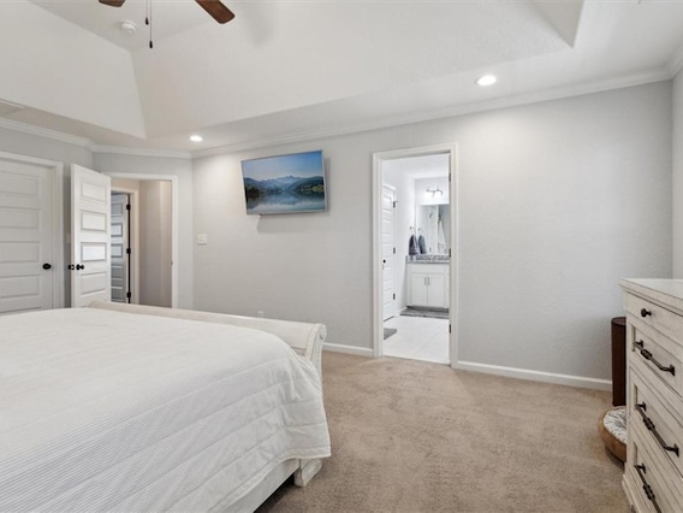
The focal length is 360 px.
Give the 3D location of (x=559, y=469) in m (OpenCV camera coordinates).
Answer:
(1.09, 1.06, 1.79)

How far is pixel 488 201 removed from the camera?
3.14 meters

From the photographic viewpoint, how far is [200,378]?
3.86 ft

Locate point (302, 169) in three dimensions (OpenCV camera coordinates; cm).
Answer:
(-42, -94, 388)

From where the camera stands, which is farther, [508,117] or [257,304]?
[257,304]

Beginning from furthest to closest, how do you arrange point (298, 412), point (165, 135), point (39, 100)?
point (165, 135) > point (39, 100) > point (298, 412)

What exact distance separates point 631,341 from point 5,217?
16.5 feet

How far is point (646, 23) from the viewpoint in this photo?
208 centimetres

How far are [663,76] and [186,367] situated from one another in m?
3.56

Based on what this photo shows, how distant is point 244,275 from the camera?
4.41 m

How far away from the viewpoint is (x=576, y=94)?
2823mm

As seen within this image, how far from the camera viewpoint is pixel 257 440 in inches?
53.1

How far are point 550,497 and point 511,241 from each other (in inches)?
77.6

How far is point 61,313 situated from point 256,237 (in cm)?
232

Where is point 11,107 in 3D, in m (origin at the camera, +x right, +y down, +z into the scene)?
(-2.92, -1.31, 3.18)

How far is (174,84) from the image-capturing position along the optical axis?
353 cm

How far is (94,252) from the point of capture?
13.4 feet

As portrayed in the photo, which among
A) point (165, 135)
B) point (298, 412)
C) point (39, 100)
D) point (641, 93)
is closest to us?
point (298, 412)

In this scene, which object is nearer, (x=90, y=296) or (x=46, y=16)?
(x=46, y=16)

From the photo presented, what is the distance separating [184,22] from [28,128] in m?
2.09

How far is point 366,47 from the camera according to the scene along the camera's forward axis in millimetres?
2692

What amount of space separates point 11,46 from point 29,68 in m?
0.18

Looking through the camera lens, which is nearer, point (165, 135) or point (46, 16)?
point (46, 16)
